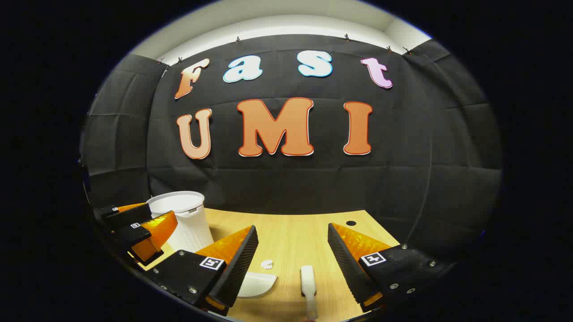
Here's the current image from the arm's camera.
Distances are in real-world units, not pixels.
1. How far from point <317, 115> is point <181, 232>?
I'd say 742 millimetres.
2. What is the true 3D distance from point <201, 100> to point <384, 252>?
About 903 millimetres apart.
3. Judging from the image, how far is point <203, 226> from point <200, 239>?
46 millimetres or so.
